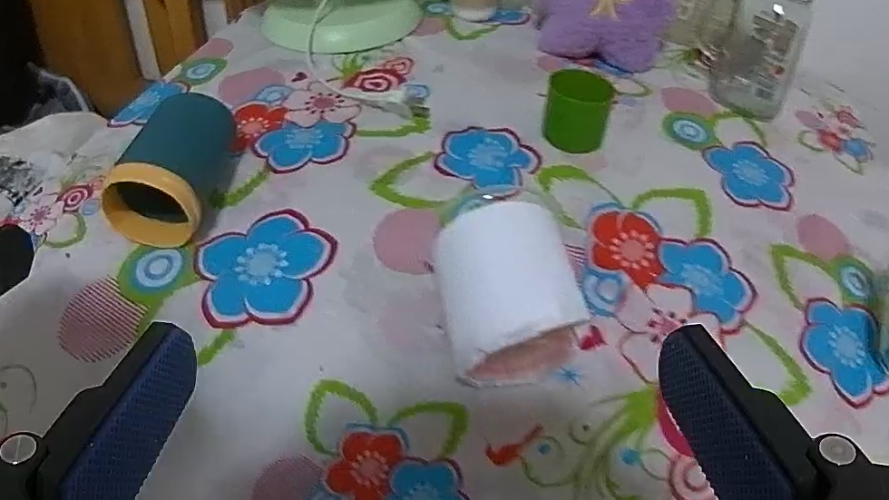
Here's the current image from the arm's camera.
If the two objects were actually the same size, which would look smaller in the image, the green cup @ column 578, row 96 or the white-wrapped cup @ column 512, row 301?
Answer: The green cup
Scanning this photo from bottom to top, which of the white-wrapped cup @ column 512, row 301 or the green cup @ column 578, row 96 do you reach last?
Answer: The green cup
